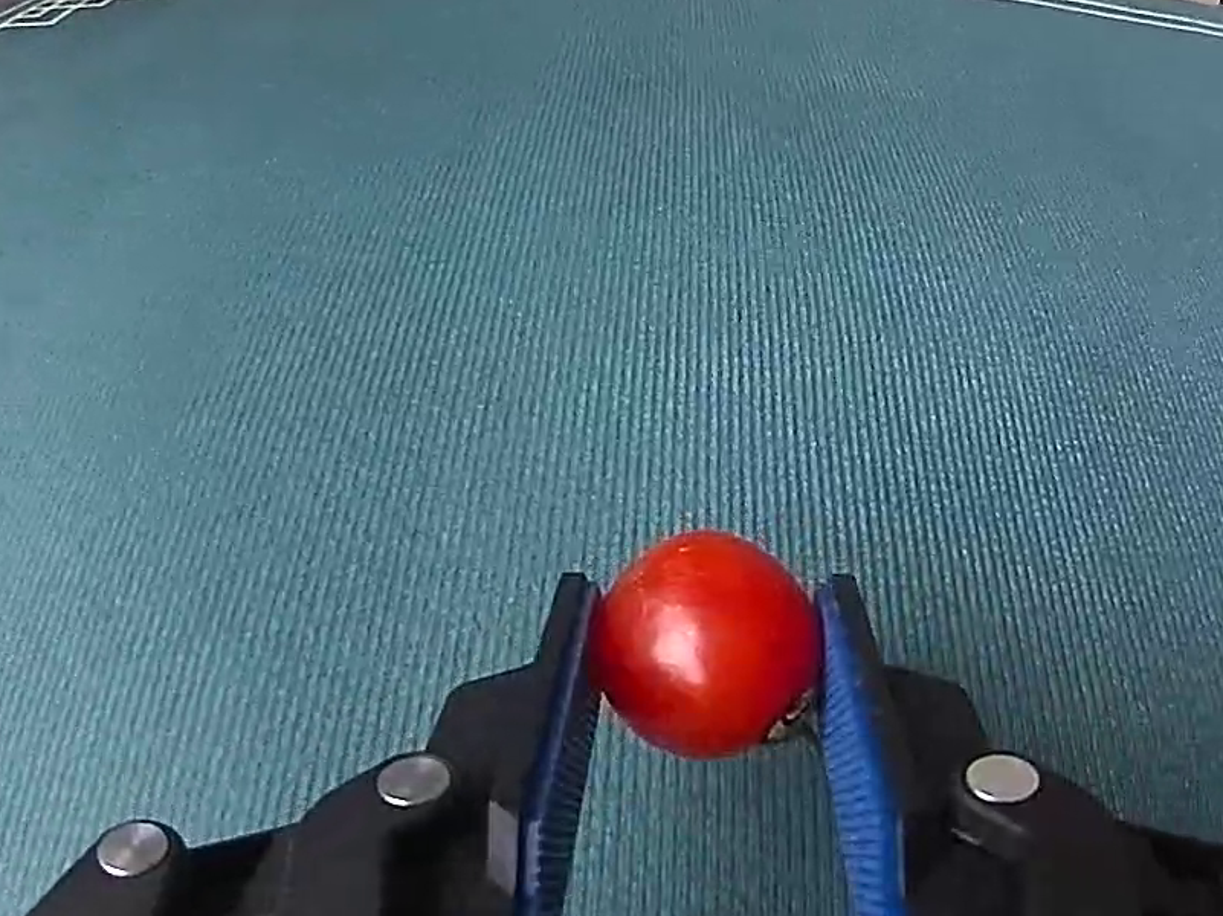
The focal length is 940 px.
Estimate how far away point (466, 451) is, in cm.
18.4
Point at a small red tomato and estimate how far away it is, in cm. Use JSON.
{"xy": [706, 640], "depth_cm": 10.7}
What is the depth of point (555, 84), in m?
0.285
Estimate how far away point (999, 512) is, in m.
0.187
